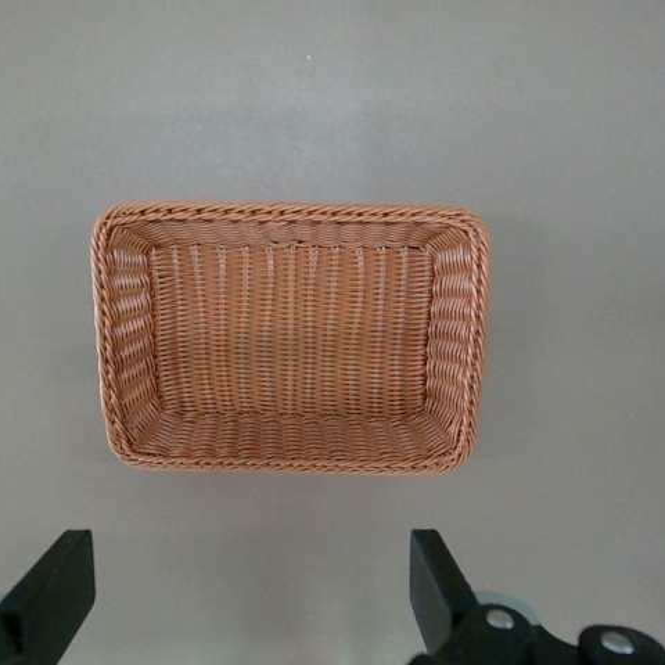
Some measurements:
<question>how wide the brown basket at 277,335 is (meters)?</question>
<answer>0.240 meters</answer>
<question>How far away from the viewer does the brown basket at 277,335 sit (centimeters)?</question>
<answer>53.4 centimeters</answer>
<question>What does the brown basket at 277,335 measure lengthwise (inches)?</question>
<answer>13.4 inches</answer>
